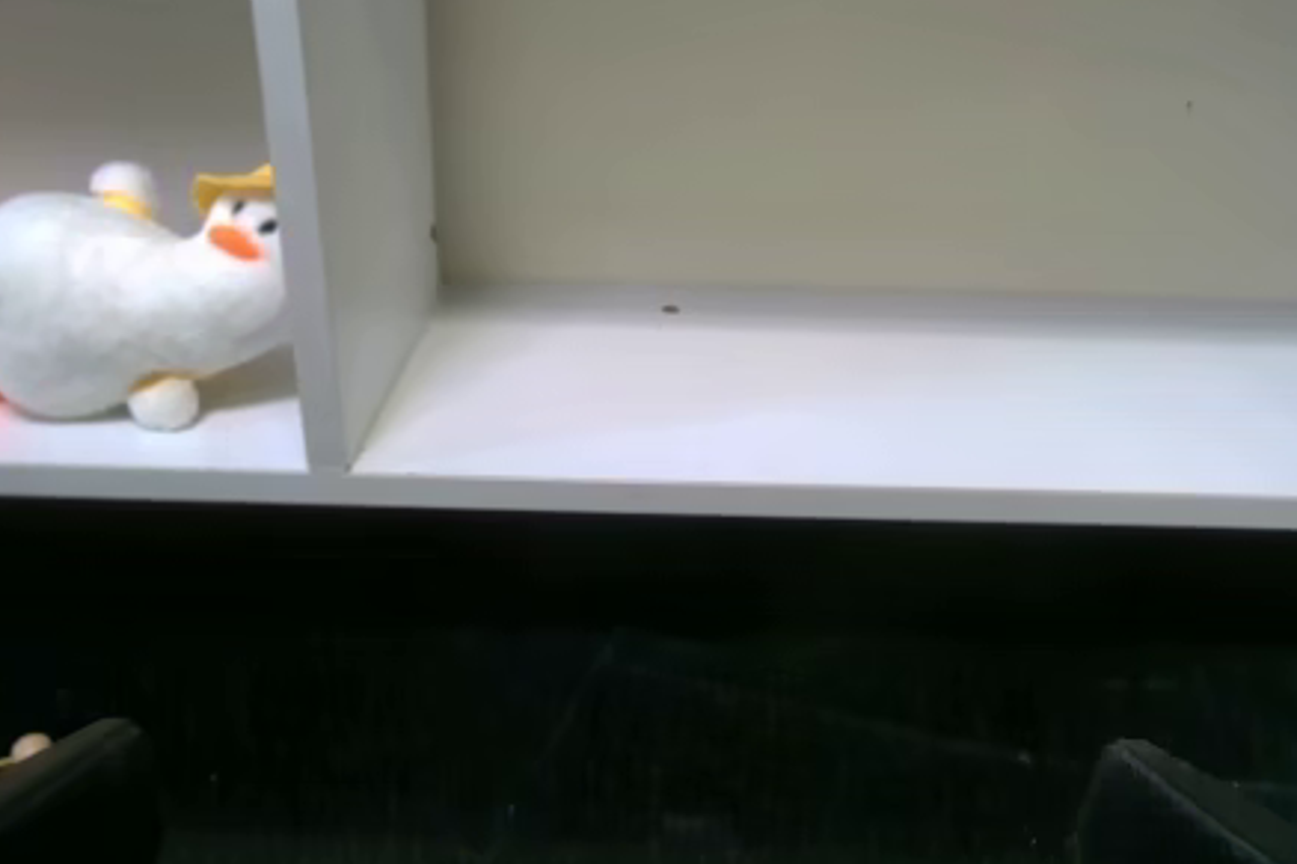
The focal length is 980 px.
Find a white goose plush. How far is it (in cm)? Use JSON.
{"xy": [114, 310], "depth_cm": 31.8}
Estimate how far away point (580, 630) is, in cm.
38.5
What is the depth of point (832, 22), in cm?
43.0
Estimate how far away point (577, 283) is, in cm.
48.8
